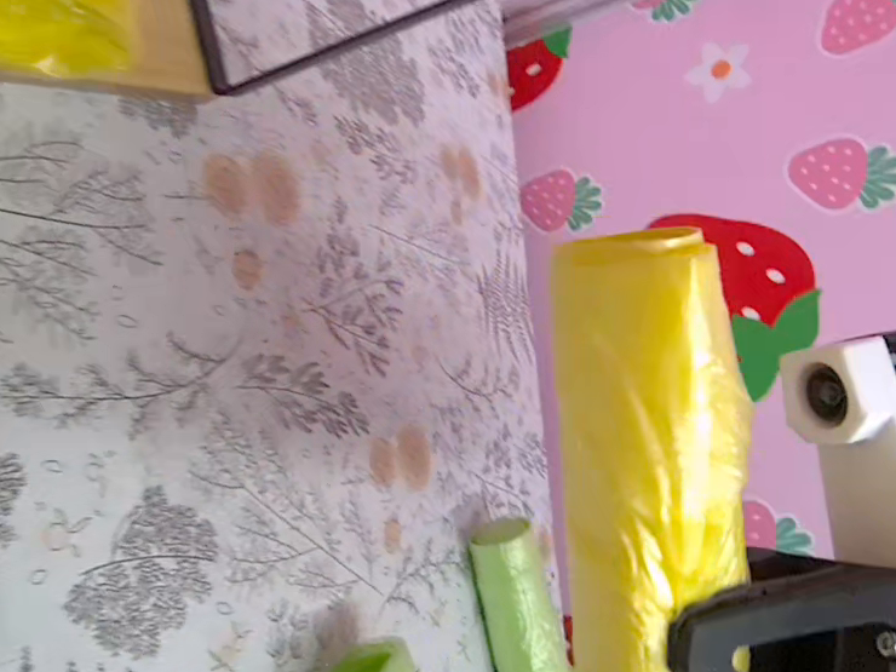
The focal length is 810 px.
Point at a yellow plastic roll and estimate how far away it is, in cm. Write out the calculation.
Pixel: (644, 359)
Edge pixels: (564, 490), (745, 477)
Size in the image = √((745 − 564)² + (490 − 477)²) = 181 px
Actual size ≈ 5.0 cm
Depth = focal length × actual size / size in the image = 810 × 5.0 / 181 = 22.4 cm
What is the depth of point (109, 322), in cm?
31.4
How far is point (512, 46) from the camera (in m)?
0.883
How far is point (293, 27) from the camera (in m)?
0.473
